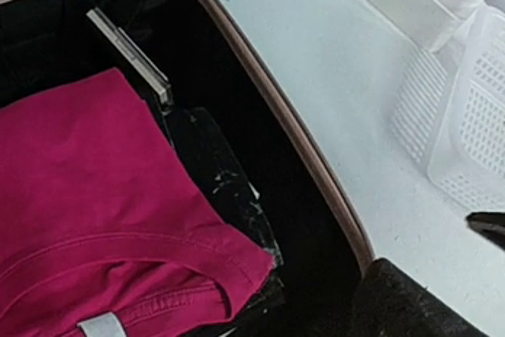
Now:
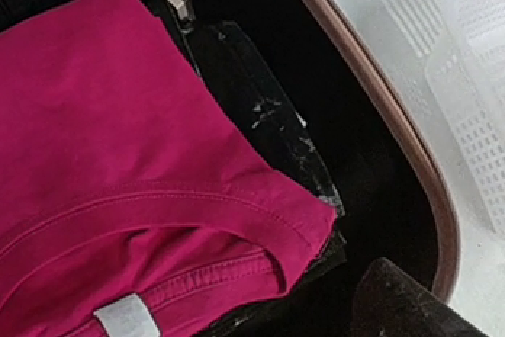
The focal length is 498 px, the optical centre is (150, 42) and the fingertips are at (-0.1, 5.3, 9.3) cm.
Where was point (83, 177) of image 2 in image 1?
[76, 219]
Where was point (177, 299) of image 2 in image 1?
[145, 318]
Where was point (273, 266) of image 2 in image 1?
[222, 296]
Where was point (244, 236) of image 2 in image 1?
[200, 271]
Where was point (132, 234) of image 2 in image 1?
[112, 265]
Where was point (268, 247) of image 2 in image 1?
[218, 281]
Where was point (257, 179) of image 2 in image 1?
[213, 229]
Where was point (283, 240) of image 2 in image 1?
[231, 277]
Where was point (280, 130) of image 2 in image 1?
[235, 195]
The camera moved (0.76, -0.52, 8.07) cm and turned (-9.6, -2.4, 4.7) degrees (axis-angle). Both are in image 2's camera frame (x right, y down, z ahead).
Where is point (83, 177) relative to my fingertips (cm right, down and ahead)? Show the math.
Same point in image 1: (76, 219)
Lens distortion: too large to triangulate
Depth by eye ≈ 25.8 cm
Right of the camera ≈ -3.6 cm
Down from the camera ≈ 7.3 cm
Offset = (right, down, depth) − fingertips = (-3.6, 7.3, 25.8) − (-0.1, 5.3, 9.3) = (-3.5, 2.0, 16.5) cm
If I closed now, would that point be between the fingertips? no
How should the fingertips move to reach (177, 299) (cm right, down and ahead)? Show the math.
Same point in image 1: (145, 318)
Lens distortion: too large to triangulate
Depth by eye ≈ 23.5 cm
Right of the camera ≈ 1.4 cm
Down from the camera ≈ 13.4 cm
Offset = (right, down, depth) − fingertips = (1.4, 13.4, 23.5) − (-0.1, 5.3, 9.3) = (1.5, 8.1, 14.2) cm
If I closed now, would that point be between the fingertips? no
